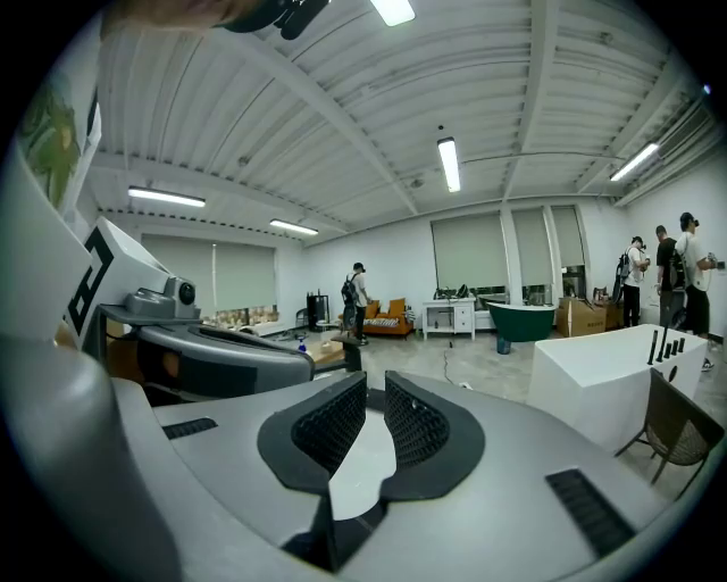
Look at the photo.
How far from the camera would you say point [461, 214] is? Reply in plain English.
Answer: 3.33 metres.
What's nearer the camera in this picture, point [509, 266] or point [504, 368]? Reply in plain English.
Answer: Point [504, 368] is closest.
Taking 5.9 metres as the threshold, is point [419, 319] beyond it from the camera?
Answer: No
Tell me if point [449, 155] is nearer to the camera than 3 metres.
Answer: Yes
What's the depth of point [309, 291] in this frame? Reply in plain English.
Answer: It's 5.21 metres away.
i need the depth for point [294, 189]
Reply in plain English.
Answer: 2.52 metres.
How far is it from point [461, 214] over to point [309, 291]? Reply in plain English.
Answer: It's about 4.68 metres.
